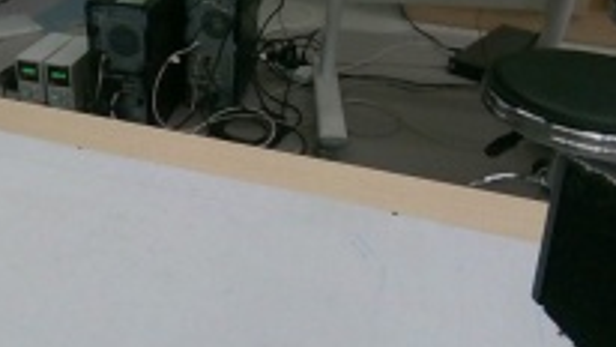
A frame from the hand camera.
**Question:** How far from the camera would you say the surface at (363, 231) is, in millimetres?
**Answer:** 369 mm

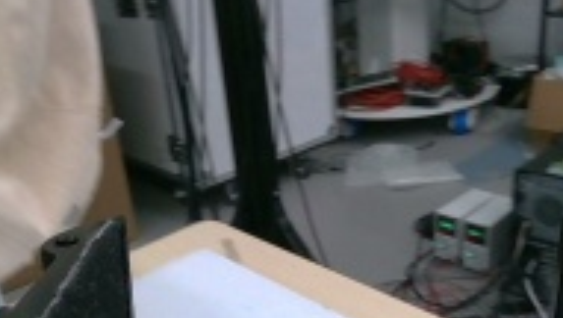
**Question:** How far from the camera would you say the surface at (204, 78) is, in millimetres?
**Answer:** 2328 mm

